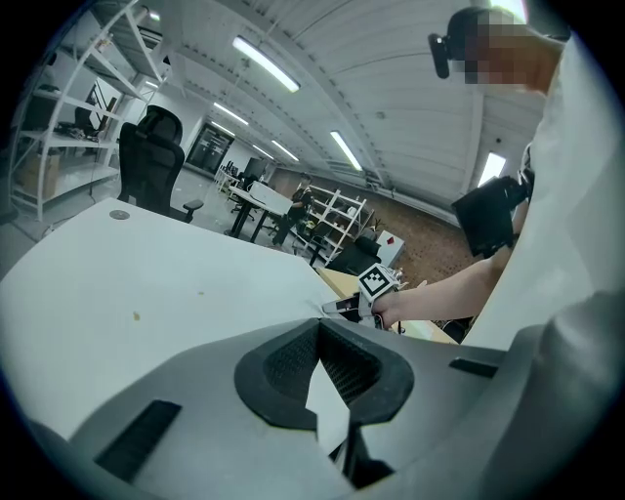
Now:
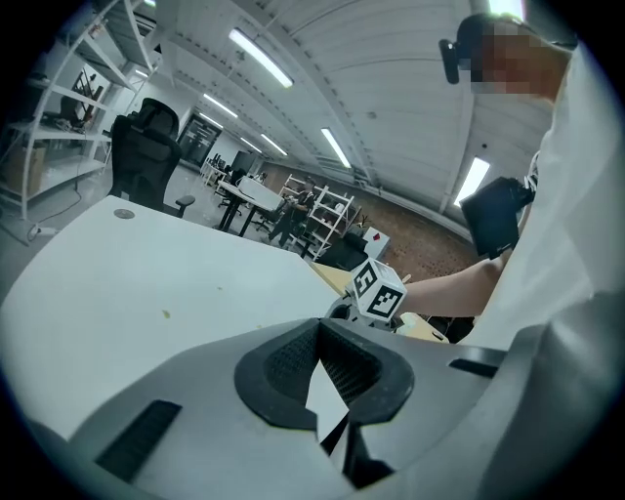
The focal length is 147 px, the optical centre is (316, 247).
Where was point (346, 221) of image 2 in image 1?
[358, 225]
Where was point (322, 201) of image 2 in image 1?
[334, 205]
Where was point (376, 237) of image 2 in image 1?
[390, 241]
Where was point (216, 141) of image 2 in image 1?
[229, 148]
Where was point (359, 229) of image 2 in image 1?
[373, 232]
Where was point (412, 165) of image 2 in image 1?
[425, 165]
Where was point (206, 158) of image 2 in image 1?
[220, 166]
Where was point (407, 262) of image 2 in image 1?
[423, 266]
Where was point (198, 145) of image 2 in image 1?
[212, 153]
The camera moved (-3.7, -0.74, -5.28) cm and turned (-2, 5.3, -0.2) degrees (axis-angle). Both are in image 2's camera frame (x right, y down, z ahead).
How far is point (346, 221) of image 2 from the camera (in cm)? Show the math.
Same point in image 1: (358, 225)
Lens distortion: small
Corrected for the turn = (358, 225) rotated by (2, -5.3, 0.2) degrees = (344, 220)
Disparity in x = 344 - 346 = -2 px, too small to triangulate
Depth by eye ~ 408.6 cm
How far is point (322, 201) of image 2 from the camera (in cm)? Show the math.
Same point in image 1: (334, 205)
Lens distortion: small
Corrected for the turn = (334, 205) rotated by (2, -5.3, 0.2) degrees = (321, 200)
Disparity in x = 321 - 322 = -1 px, too small to triangulate
Depth by eye ~ 446.8 cm
